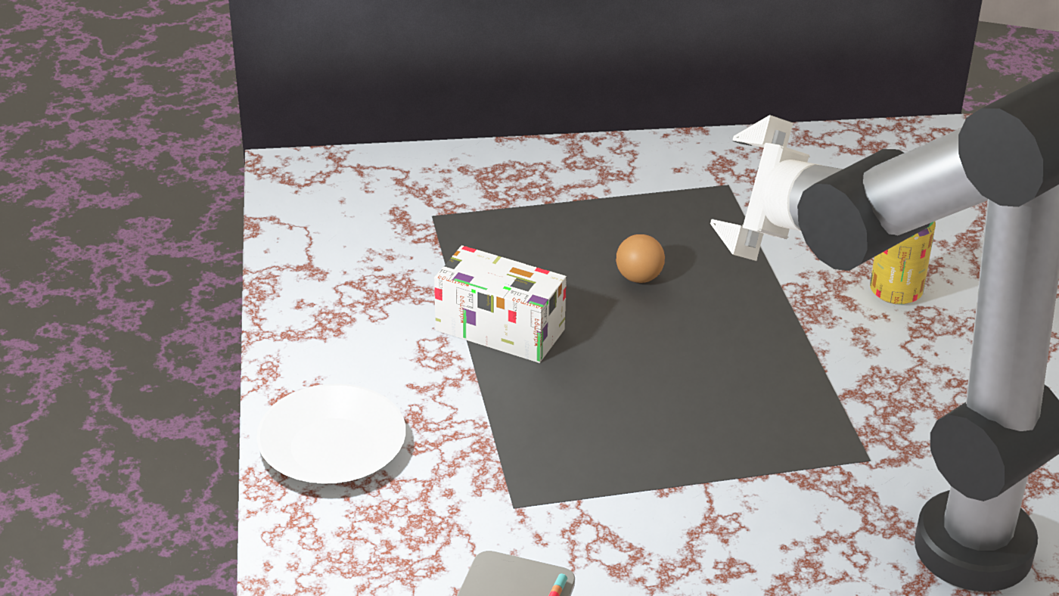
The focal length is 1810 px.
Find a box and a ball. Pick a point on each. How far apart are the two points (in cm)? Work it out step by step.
Box: pixel (500, 303), depth: about 198.6 cm
Ball: pixel (640, 258), depth: about 209.2 cm
Offset in the image plane: about 16.8 cm
Depth offset = 209.2 - 198.6 = 10.6 cm
Distance = sqrt(offset in the image plane^2 + depth offset^2) = sqrt(16.8^2 + 10.6^2) = 19.9 cm
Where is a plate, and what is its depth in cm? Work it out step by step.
Location: (330, 433)
Edge pixels: (257, 433), (405, 433)
Size in the image = 405 - 257 = 148 px
True size: about 15.3 cm
Distance from the camera = focal length * true size / size in the image = 1810 * 15.3 / 148 = 187.1 cm
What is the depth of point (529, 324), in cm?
198.5
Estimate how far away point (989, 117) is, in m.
1.491
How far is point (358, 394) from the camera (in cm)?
193.7
